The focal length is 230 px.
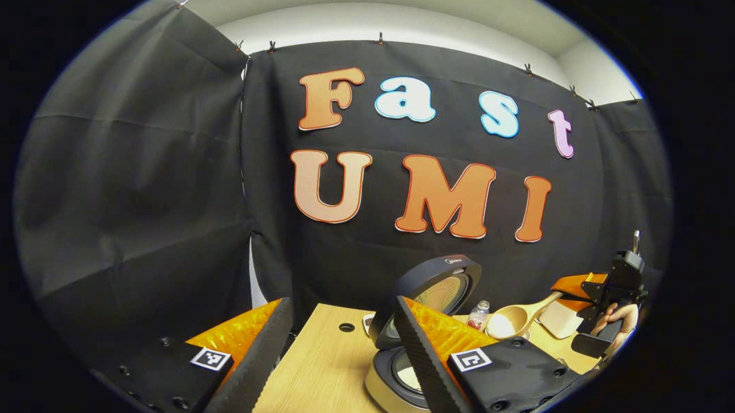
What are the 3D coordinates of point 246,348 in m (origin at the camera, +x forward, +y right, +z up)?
(0.071, -0.054, -0.076)

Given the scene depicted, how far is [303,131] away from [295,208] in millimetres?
372

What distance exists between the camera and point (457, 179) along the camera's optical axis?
769 millimetres

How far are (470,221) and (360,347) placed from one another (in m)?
0.63

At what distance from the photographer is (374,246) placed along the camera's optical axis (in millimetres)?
842

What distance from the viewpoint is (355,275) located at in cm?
87.7

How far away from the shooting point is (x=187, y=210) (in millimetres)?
526

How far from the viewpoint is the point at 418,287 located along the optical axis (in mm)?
304

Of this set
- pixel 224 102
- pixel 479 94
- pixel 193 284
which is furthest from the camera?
pixel 479 94

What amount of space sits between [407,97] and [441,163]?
323 millimetres

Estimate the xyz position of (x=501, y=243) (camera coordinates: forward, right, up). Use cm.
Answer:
(77.6, 55.4, -16.4)

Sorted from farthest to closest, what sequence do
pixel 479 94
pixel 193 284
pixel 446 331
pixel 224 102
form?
1. pixel 479 94
2. pixel 224 102
3. pixel 193 284
4. pixel 446 331

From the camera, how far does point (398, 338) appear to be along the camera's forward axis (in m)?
0.38

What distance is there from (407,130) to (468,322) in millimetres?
781

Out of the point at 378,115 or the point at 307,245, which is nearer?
the point at 378,115

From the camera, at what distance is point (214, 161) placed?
65.9 cm

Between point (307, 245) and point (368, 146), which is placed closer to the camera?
point (368, 146)

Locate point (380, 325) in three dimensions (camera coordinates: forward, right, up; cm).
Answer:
(32.7, 2.9, -23.0)

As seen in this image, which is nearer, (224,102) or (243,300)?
(224,102)

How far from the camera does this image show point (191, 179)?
0.54 meters

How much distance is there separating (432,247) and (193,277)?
85.9cm

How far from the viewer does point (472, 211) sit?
772 mm

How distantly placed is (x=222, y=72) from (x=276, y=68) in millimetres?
271
